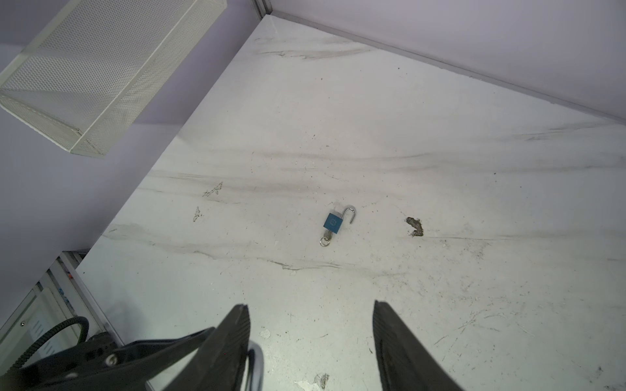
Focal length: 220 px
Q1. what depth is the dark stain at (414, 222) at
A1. 34.1 cm

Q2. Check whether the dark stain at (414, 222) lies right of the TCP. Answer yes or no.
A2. yes

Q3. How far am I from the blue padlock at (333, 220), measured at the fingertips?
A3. 26.7 cm

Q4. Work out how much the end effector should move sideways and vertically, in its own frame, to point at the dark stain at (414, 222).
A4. 16.7 cm right, then 10.9 cm down

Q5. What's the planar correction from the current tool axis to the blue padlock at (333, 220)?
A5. 4.3 cm right, then 11.7 cm down

